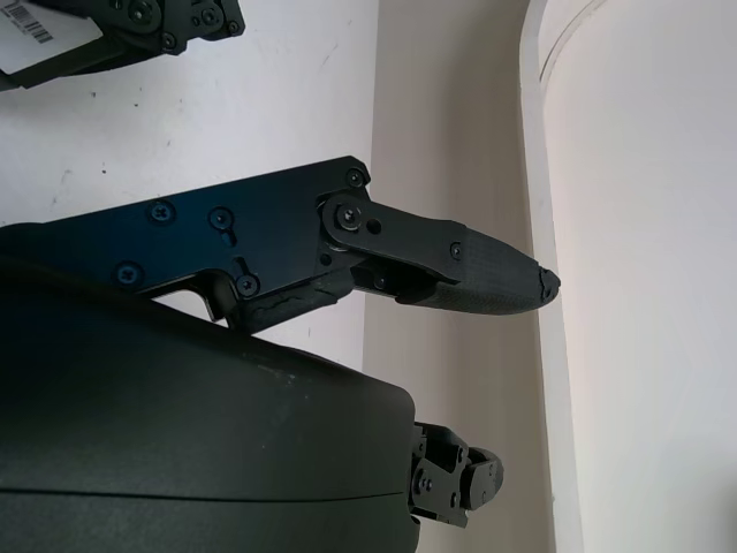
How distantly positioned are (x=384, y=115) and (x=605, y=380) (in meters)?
0.644

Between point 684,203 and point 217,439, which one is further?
point 684,203

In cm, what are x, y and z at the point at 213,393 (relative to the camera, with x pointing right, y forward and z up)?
(-2.3, 6.2, -1.6)

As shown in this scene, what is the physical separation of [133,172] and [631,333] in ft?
2.129

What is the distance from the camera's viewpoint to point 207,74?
1.139 feet

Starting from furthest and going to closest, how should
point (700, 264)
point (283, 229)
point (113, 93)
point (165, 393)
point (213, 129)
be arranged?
point (700, 264) → point (213, 129) → point (113, 93) → point (283, 229) → point (165, 393)

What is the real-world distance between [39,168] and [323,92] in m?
0.465

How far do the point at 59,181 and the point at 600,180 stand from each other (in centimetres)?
74.5

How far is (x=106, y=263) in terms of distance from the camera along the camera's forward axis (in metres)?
0.065

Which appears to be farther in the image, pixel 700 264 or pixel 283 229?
pixel 700 264

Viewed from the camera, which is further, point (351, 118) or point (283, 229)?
point (351, 118)

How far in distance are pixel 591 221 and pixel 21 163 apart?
28.46 inches

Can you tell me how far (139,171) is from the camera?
0.902 ft

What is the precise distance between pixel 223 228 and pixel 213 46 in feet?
1.143

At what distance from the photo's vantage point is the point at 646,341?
2.080 ft

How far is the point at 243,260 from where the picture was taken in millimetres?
77

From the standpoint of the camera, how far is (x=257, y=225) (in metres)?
0.079

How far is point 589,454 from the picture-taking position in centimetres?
61.2

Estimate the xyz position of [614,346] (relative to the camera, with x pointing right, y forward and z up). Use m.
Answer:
(0.339, 0.647, -0.100)

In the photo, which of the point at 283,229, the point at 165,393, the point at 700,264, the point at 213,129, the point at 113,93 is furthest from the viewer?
the point at 700,264

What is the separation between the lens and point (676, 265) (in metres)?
0.654

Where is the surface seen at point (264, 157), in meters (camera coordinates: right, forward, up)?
(-0.111, 0.440, 0.116)

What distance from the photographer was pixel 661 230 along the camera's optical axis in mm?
677
